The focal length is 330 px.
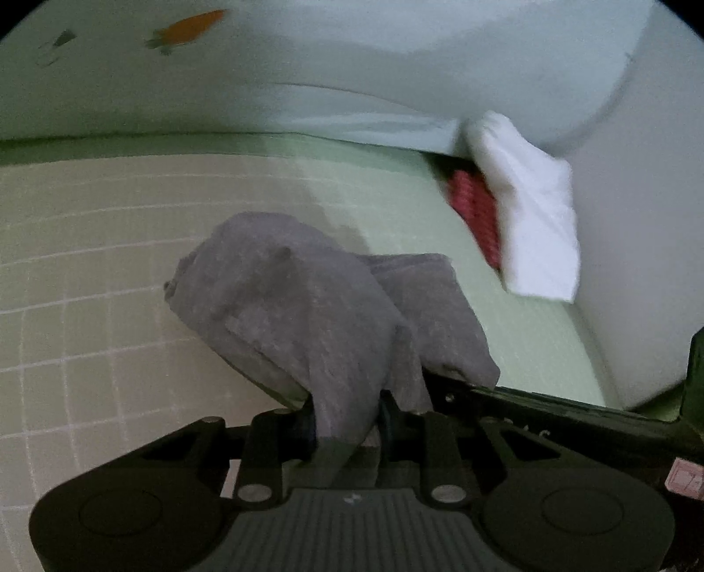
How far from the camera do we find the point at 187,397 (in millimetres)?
198

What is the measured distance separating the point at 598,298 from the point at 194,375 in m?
0.718

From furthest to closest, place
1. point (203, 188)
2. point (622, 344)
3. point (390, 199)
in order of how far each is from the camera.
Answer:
1. point (622, 344)
2. point (390, 199)
3. point (203, 188)

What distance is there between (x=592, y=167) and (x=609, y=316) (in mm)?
316

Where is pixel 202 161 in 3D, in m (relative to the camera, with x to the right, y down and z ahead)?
(-0.184, -0.185, 0.311)

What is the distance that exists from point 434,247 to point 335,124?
21.4 cm

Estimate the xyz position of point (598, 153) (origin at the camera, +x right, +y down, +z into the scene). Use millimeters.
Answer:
(490, -350, 477)

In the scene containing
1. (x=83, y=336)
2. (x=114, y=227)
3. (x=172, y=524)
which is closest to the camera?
(x=172, y=524)

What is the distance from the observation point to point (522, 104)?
16.32 inches

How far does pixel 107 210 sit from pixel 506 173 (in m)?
0.567

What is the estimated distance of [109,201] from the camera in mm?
232

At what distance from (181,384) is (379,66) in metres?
0.352

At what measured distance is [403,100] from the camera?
35.5cm

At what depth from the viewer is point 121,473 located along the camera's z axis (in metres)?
0.055

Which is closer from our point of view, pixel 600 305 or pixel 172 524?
pixel 172 524

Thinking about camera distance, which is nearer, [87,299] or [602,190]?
[87,299]

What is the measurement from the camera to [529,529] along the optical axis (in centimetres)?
4.5

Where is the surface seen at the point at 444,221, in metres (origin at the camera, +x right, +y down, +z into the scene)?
(0.130, -0.159, 0.491)

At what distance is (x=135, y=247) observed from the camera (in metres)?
0.230

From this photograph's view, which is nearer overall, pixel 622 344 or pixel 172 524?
pixel 172 524

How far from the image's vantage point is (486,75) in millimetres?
331

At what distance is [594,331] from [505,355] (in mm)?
370

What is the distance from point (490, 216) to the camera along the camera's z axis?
48.8cm
